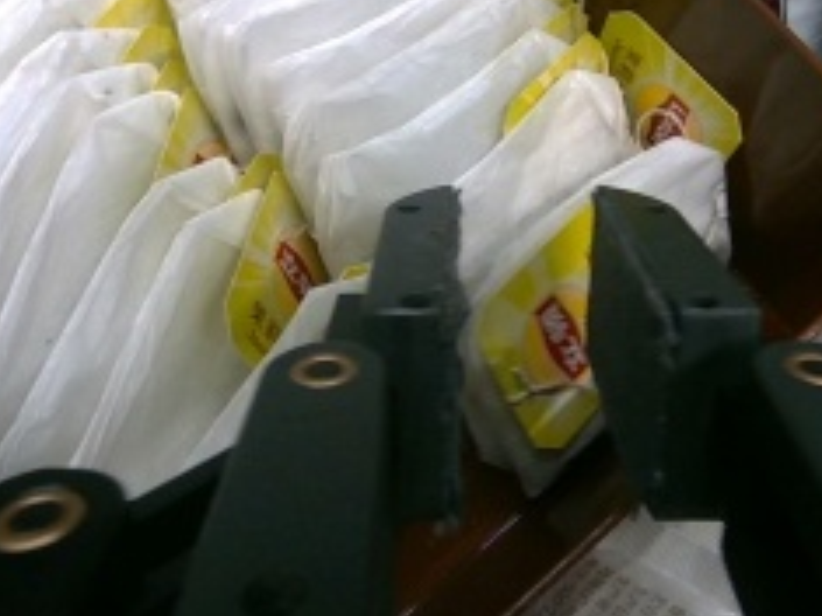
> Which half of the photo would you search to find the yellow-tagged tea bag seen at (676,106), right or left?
right
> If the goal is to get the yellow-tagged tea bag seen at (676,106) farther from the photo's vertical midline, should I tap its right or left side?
left
